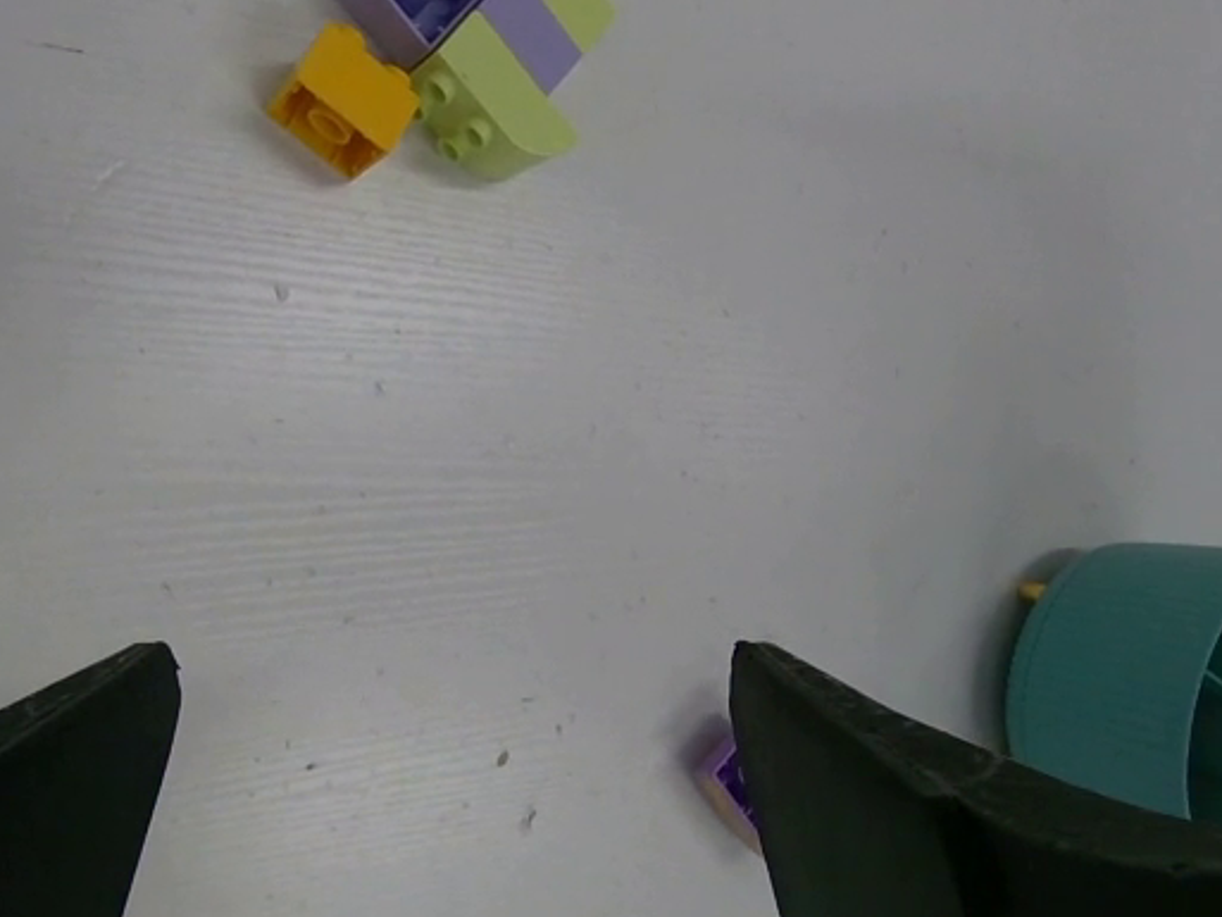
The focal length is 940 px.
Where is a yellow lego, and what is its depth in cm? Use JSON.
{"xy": [346, 101], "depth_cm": 25.0}
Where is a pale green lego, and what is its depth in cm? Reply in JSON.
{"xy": [494, 125], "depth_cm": 27.1}
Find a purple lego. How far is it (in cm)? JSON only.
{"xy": [406, 13], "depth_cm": 26.9}
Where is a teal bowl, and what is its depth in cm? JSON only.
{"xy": [1125, 665], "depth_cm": 39.6}
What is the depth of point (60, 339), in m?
0.251
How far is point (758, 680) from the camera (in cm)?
13.5
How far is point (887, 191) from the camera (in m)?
0.389
